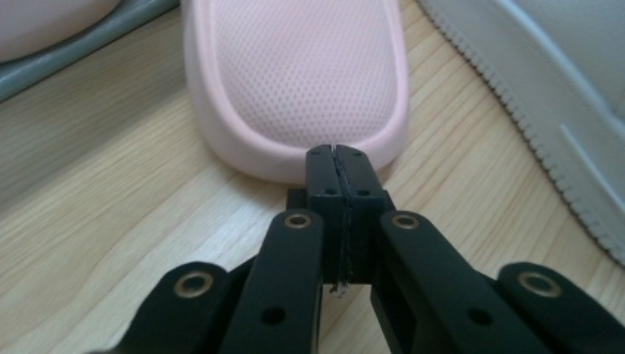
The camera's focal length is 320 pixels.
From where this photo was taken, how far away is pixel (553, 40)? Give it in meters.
Somewhere near 0.12 m.
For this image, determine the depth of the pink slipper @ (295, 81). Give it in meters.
Maybe 0.11 m.
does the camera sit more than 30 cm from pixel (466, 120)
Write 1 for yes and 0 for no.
0
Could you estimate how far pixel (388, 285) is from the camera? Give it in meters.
About 0.07 m.
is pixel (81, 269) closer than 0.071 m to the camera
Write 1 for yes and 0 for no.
0
